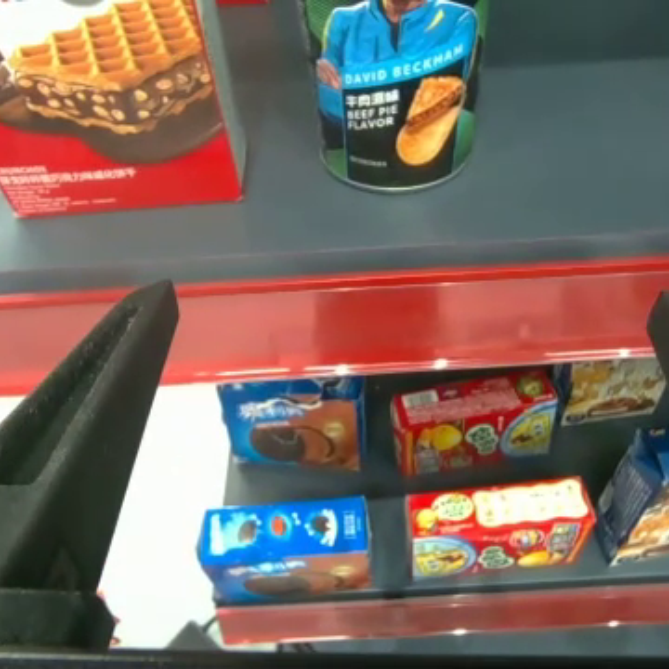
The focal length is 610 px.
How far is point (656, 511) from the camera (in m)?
0.465
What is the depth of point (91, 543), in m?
0.091
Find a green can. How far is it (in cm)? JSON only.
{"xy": [394, 47], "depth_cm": 20.4}
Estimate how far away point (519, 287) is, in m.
0.225
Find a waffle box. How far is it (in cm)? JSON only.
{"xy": [80, 86], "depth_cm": 20.4}
